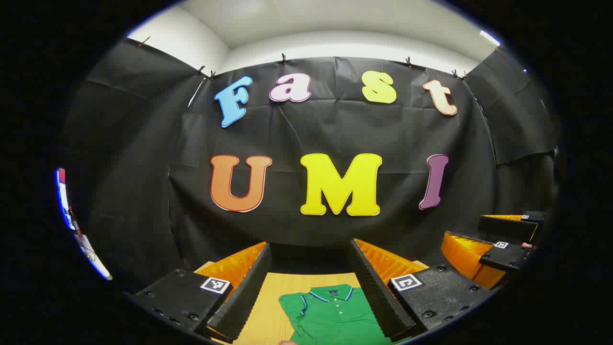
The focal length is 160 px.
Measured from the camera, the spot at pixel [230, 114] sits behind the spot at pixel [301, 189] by 94 millimetres.
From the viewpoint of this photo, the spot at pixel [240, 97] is 699 millimetres away.
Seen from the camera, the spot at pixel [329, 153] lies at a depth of 619 millimetres.
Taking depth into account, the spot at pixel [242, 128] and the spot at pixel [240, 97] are 250 millimetres apart.
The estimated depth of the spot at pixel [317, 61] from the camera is 661 millimetres.
